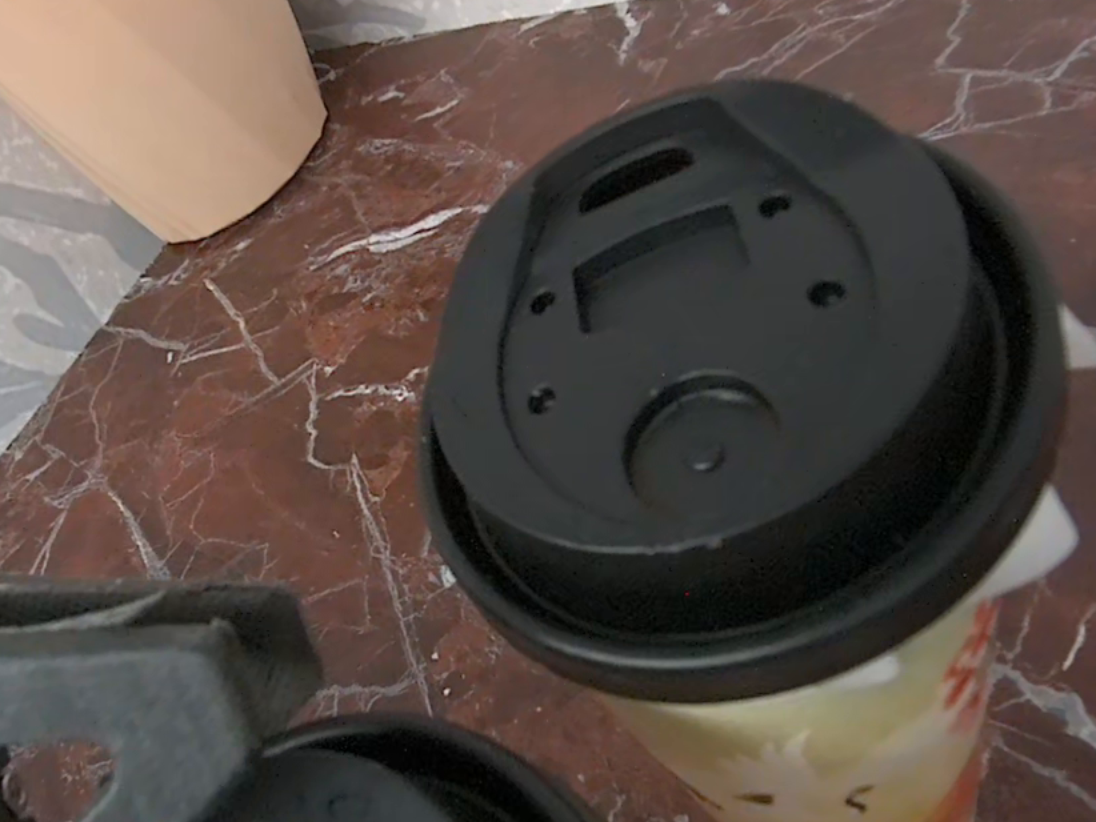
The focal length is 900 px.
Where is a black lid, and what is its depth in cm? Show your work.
Position in the image: (746, 401)
Edges: (433, 533), (1035, 252)
Size in pixels = sqrt((1035 - 433)^2 + (533 - 252)^2) = 664 px
True size ≈ 8.5 cm
Depth = focal length * true size / size in pixels = 900 * 8.5 / 664 = 11.5 cm
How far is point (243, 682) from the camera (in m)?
0.10
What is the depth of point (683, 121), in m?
0.14
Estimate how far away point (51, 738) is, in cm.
9.5
